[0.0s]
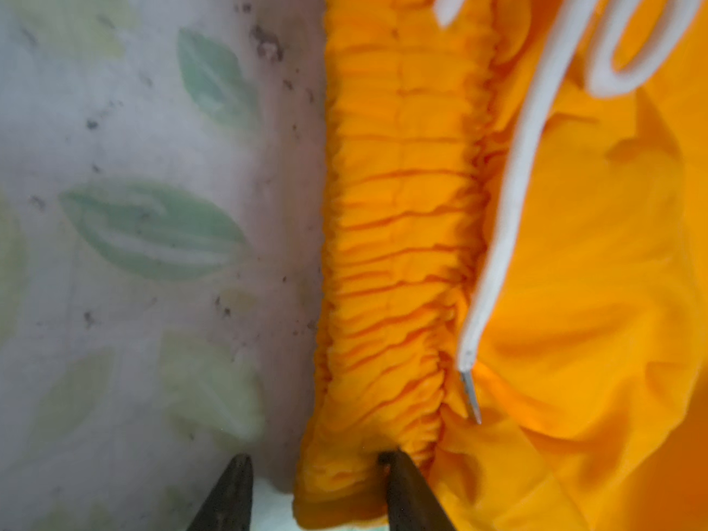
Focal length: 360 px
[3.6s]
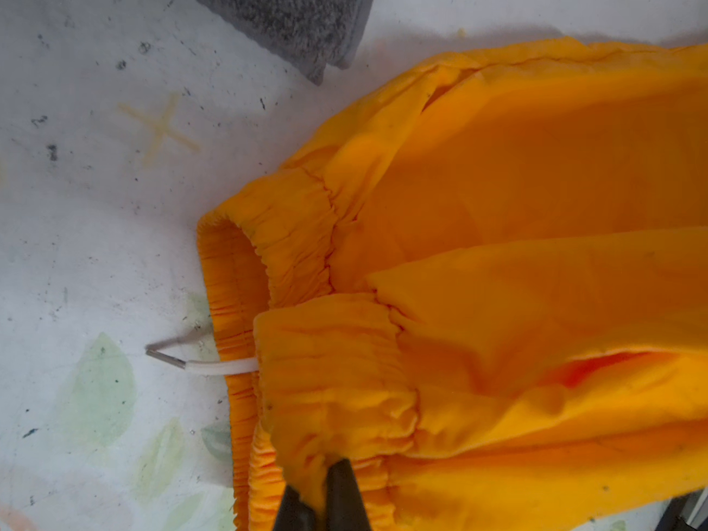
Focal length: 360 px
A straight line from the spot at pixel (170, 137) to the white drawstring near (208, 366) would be 0.093 m long.
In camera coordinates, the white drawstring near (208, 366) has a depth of 0.156 m.
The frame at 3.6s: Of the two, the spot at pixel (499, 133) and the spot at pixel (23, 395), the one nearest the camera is the spot at pixel (23, 395).
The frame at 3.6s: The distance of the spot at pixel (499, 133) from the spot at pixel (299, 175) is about 0.143 m.
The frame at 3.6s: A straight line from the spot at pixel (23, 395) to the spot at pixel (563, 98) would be 0.314 m long.
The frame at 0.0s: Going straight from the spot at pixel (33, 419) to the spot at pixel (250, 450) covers 0.049 m.
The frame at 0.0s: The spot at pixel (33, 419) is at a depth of 0.070 m.
